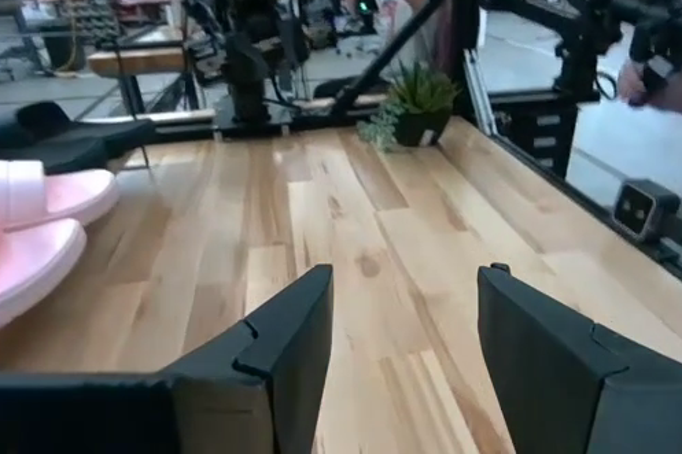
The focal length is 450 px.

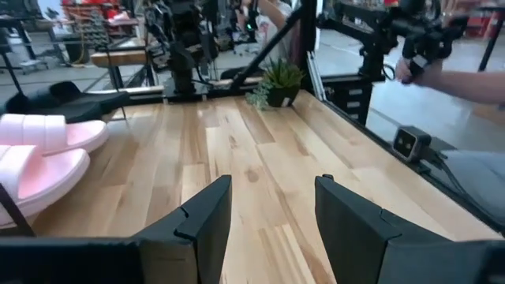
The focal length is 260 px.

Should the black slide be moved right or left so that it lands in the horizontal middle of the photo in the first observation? right
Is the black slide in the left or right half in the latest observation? left
